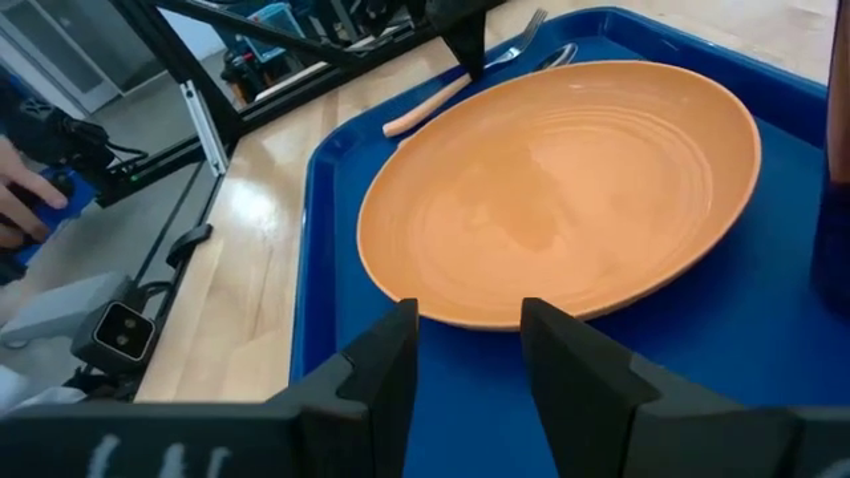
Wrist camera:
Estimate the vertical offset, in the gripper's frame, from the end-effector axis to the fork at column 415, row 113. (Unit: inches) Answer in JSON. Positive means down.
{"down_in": -0.9}
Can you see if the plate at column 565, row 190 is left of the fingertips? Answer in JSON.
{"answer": false}
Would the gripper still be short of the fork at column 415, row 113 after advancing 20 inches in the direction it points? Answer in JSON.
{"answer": false}
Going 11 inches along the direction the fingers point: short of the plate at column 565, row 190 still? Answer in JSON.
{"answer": false}
